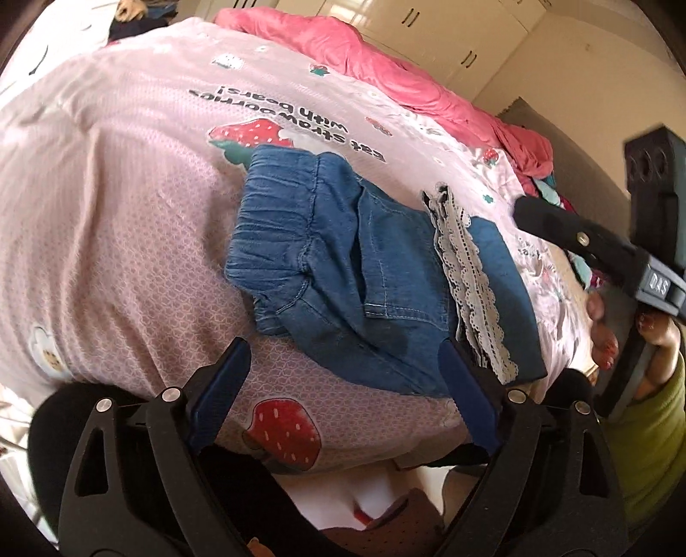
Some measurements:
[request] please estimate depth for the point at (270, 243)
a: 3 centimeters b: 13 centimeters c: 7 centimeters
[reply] b
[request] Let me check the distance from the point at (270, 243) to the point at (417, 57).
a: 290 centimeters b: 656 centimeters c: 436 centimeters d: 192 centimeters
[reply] a
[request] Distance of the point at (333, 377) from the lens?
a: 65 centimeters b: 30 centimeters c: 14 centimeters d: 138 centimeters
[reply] c
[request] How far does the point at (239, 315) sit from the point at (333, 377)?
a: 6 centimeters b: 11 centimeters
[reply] a
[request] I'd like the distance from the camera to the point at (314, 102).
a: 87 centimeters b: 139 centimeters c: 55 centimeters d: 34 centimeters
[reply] d
